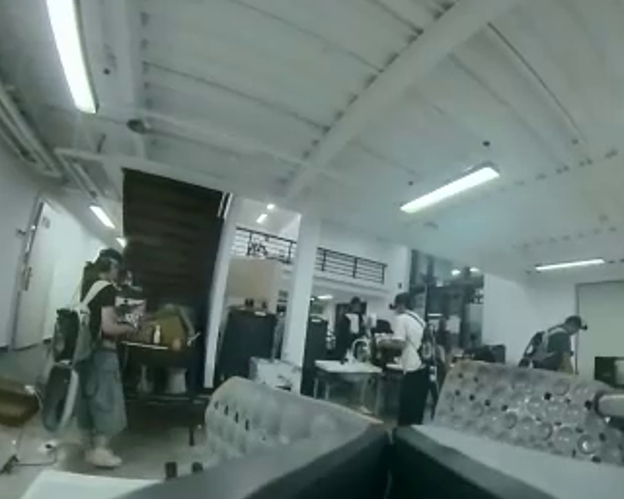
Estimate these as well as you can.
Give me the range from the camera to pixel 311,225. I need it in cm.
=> approximately 375.1 centimetres
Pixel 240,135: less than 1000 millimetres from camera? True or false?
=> false
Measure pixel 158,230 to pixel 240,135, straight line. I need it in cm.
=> approximately 192.9 centimetres
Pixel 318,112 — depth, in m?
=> approximately 2.350 metres
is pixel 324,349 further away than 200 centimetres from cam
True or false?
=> true
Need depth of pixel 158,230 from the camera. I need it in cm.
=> approximately 393.3 centimetres
